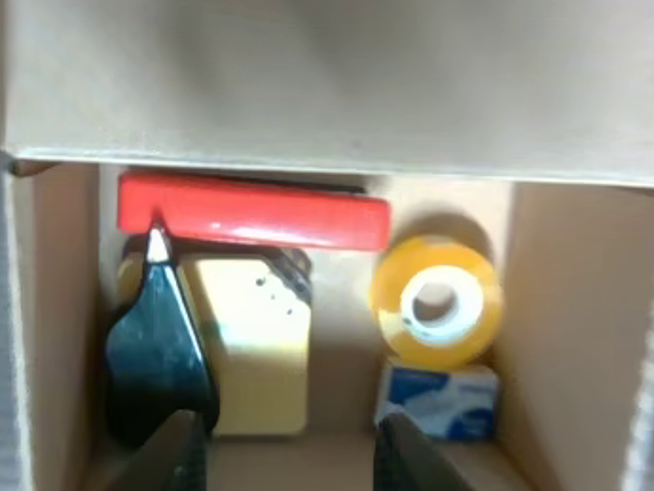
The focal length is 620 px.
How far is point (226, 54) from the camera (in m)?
0.163
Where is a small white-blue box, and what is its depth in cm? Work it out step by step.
Location: (446, 399)
Edge pixels: (379, 396), (496, 406)
Size in the image = sqrt((496 - 379)^2 + (406 - 396)^2) = 117 px
Actual size ≈ 5.6 cm
Distance from the camera = focal length * actual size / size in the image = 620 * 5.6 / 117 = 29.7 cm
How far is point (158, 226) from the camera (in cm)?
23.8
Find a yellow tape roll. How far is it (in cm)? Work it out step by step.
Location: (438, 342)
Edge pixels: (370, 303), (503, 303)
Size in the image = 503 - 370 = 133 px
Actual size ≈ 5.9 cm
Distance from the camera = focal length * actual size / size in the image = 620 * 5.9 / 133 = 27.5 cm
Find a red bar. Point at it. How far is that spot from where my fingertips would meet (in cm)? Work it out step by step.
Where the fingertips would meet: pixel (278, 444), depth ≈ 9.5 cm
Red bar: pixel (218, 209), depth ≈ 23.6 cm
Ahead = object depth - fingertip depth = 23.6 - 9.5 = 14.1 cm
Right of the fingertips ≈ -2.4 cm
Down from the fingertips ≈ -4.0 cm
Distance = sqrt(ahead^2 + right^2 + down^2) = sqrt(14.1^2 + (-2.4)^2 + (-4.0)^2) = 14.9 cm
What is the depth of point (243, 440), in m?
0.278
